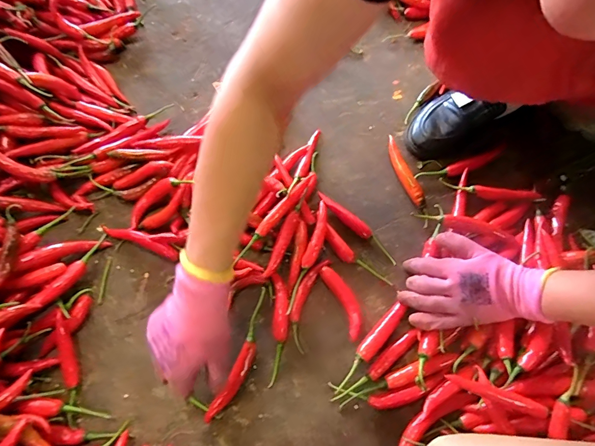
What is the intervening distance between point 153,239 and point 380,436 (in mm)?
399

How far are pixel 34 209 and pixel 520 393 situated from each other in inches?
27.71

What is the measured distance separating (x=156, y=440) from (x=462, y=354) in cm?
40.6

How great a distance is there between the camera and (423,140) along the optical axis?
606 mm

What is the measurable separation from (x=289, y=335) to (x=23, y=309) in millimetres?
338

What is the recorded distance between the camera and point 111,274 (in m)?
0.542

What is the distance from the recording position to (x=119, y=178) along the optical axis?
0.581 meters

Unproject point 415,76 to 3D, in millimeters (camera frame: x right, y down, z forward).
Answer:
(213, -265, 683)

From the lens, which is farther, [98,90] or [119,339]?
[98,90]

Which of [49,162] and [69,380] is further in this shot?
[49,162]

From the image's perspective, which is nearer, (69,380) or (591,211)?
(69,380)

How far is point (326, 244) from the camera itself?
56.6 cm

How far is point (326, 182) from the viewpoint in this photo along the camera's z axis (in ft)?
1.961

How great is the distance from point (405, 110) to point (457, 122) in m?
0.093

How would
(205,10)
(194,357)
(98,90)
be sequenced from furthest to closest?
(205,10), (98,90), (194,357)

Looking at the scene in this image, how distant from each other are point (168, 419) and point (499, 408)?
0.416 m

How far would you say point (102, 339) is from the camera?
0.513 meters

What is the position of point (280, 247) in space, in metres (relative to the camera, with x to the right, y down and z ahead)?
(-0.024, 0.034, 0.537)

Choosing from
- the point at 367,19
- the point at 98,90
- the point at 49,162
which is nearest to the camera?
the point at 367,19

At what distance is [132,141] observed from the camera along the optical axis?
0.587 metres

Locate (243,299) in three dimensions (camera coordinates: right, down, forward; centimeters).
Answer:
(-7.6, 10.7, 53.3)

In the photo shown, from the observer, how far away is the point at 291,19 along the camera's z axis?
0.298 meters

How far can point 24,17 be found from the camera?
2.040 ft
